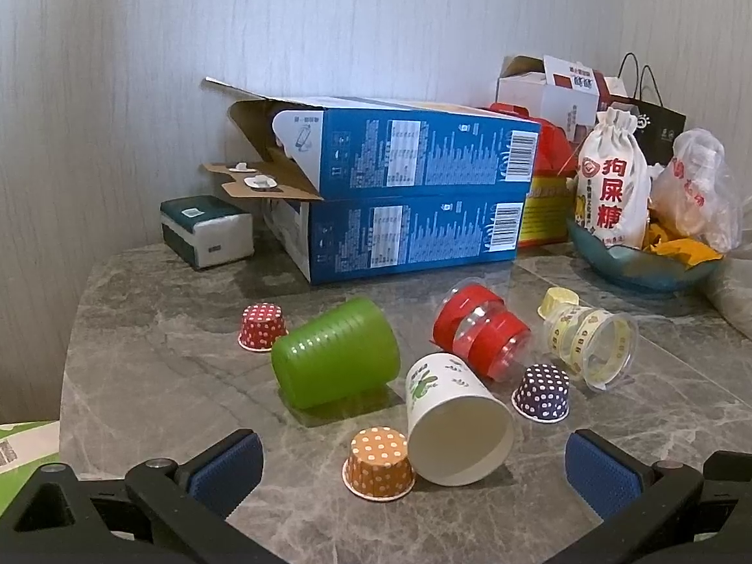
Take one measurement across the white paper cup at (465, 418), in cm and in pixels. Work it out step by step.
Real size: about 6.5 cm
Opposite edges: (407, 422), (512, 415)
Apparent size = sqrt((512 - 407)^2 + (422 - 415)^2) = 105 px
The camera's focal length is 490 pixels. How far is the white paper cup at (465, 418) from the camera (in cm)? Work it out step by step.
Distance from the camera = focal length * real size / apparent size = 490 * 6.5 / 105 = 30.3 cm
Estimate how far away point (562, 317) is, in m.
0.43
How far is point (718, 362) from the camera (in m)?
0.47
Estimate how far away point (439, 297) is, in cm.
55.3
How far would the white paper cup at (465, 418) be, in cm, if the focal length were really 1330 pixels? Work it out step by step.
Distance from the camera = focal length * real size / apparent size = 1330 * 6.5 / 105 = 82.3 cm
